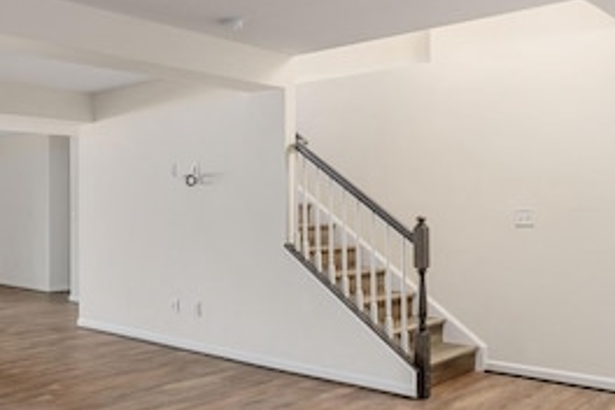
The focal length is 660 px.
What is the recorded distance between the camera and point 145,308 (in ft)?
21.3

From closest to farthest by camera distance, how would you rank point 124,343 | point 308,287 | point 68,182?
point 308,287, point 124,343, point 68,182

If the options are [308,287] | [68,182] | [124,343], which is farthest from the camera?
[68,182]

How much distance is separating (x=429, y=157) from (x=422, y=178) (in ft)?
0.61

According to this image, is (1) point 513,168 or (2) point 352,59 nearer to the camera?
(1) point 513,168

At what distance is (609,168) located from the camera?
504 centimetres

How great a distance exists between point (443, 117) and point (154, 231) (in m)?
2.88

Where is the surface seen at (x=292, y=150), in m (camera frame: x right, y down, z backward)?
(-0.17, -0.45, -5.53)

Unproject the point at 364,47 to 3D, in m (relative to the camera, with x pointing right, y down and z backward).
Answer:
(0.48, -1.46, -6.35)

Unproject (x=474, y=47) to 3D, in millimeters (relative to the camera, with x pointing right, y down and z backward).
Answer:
(1285, -1260, -5634)

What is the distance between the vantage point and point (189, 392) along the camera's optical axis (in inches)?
183

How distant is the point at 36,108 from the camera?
636 cm

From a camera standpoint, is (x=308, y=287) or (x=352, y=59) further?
(x=352, y=59)

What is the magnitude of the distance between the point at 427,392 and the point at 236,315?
1801 mm

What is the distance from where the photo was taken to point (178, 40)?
4526 millimetres

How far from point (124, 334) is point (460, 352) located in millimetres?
3354

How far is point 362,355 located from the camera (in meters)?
4.98

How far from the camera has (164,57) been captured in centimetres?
443

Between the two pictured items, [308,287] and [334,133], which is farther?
[334,133]

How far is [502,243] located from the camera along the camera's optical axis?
5.49 m

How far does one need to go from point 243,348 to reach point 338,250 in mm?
1211

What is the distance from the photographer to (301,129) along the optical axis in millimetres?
6694

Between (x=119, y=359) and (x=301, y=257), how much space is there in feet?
6.10
